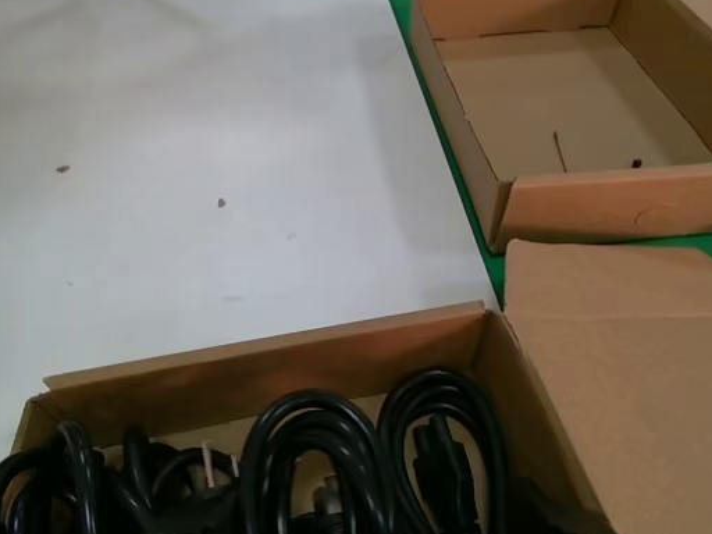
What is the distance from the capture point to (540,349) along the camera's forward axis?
0.705 ft

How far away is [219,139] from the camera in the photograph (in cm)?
38.1

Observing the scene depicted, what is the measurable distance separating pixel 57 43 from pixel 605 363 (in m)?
0.489

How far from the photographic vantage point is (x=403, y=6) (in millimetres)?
509

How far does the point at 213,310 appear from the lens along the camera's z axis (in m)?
0.288

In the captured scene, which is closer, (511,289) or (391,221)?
(511,289)

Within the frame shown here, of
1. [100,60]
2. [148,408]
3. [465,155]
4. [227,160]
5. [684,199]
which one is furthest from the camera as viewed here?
[100,60]

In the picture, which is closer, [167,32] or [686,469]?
[686,469]

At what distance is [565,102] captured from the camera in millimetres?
406

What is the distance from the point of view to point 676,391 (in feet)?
0.703

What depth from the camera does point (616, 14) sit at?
1.507ft

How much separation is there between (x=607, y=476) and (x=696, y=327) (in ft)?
0.346

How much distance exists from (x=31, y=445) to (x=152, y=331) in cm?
9.3

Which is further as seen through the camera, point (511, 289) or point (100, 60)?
point (100, 60)

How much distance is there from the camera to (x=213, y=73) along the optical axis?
0.434 m

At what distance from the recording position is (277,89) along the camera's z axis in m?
0.420

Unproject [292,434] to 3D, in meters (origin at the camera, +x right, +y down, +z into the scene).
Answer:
(-0.023, 0.061, 0.195)

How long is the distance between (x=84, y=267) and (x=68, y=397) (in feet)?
0.395

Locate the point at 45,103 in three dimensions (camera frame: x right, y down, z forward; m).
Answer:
(-0.234, -0.123, 0.409)

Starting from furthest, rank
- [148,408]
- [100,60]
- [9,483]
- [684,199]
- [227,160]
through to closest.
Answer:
1. [100,60]
2. [227,160]
3. [684,199]
4. [148,408]
5. [9,483]

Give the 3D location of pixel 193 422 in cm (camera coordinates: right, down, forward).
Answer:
(-7.1, 6.8, 23.7)

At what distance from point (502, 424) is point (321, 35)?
1.225 ft

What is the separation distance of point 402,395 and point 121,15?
449mm
